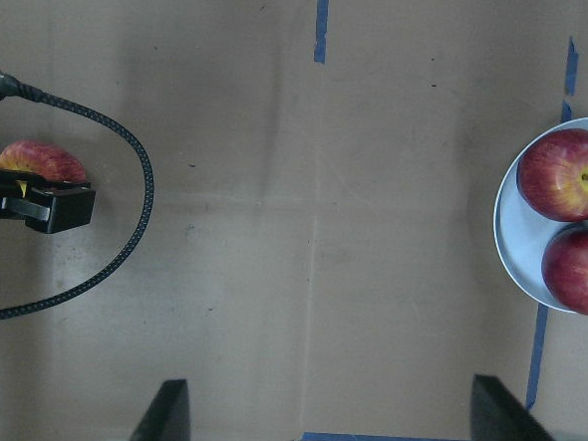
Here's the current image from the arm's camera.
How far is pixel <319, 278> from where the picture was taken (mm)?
Approximately 449 millimetres.
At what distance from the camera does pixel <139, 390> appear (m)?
Approximately 0.462 metres.
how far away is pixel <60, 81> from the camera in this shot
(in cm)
Approximately 42.8 centimetres.
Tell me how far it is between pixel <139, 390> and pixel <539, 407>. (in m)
Approximately 0.404 metres.
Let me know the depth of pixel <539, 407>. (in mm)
Approximately 464 millimetres.
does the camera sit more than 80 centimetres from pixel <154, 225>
No.
